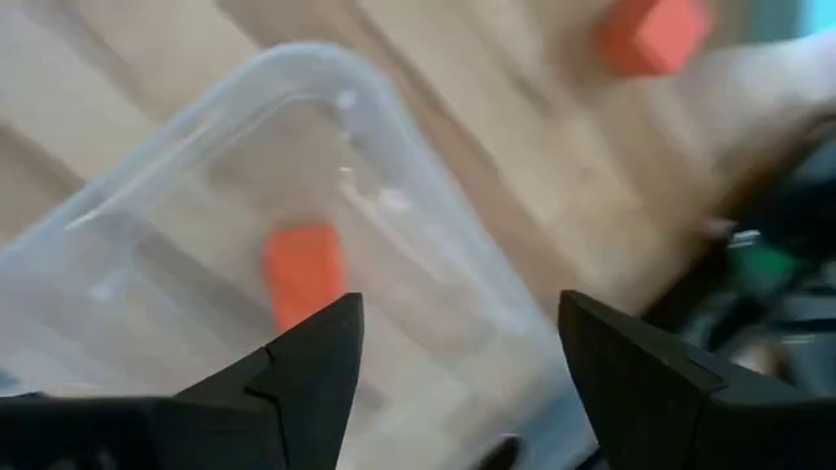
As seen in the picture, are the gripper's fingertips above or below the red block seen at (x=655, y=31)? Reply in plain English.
The gripper's fingertips appear below the red block seen at (x=655, y=31) in the picture.
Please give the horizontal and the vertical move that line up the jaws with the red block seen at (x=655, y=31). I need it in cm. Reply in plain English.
Move 9.3 cm right and 7.5 cm up to align with the red block seen at (x=655, y=31).
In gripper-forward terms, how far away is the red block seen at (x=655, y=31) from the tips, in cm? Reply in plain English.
That'd be 11.7 cm.
